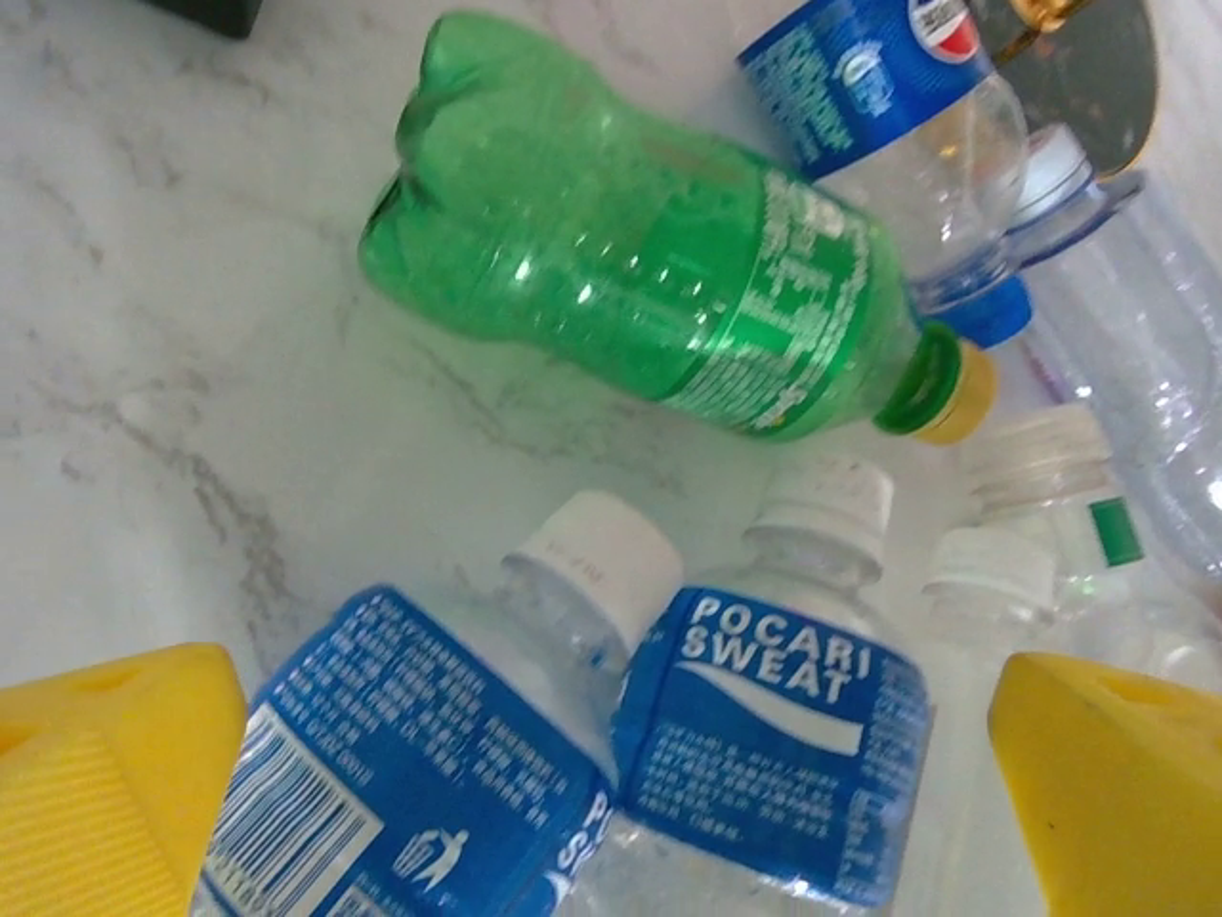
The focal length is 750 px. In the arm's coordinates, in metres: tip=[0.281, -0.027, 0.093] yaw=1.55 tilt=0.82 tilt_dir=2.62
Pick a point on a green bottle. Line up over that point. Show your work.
Green bottle: pixel (600, 234)
Going straight down, the gripper lands at: (534, 667)
Gap right in the picture ≈ 0.011 m
Gap up in the picture ≈ 0.077 m
Picture right, in the arm's axes = (cos(yaw), sin(yaw)) = (cos(1.55), sin(1.55)) = (0.021, 1.000)
Picture up, in the arm's axes = (-sin(yaw), cos(yaw)) = (-1.000, 0.021)
Move = gap right × picture right + gap up × picture up = 0.011 × (0.021, 1.000) + 0.077 × (-1.000, 0.021) = (-0.077, 0.013) m
Target = tip + move = (0.281, -0.027) + (-0.077, 0.013) = (0.204, -0.014) m
Length of the move = √((-0.077)² + 0.013²) = 0.078 m
Lined up before the move (within 0.02 m)? 0.078 ≥ 0.02, so no
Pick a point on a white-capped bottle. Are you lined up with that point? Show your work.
White-capped bottle: pixel (426, 772)
Going straight down, the gripper lands at: (534, 667)
Gap right in the picture ≈ -0.018 m
Gap up in the picture ≈ -0.014 m
Picture right, in the arm's axes = (cos(yaw), sin(yaw)) = (cos(1.55), sin(1.55)) = (0.021, 1.000)
Picture up, in the arm's axes = (-sin(yaw), cos(yaw)) = (-1.000, 0.021)
Move = gap right × picture right + gap up × picture up = -0.018 × (0.021, 1.000) + (-0.014) × (-1.000, 0.021) = (0.014, -0.018) m
Target = tip + move = (0.281, -0.027) + (0.014, -0.018) = (0.295, -0.045) m
Length of the move = √(0.014² + (-0.018)²) = 0.023 m
Lined up (within 0.02 m)? 0.023 ≥ 0.02, so no
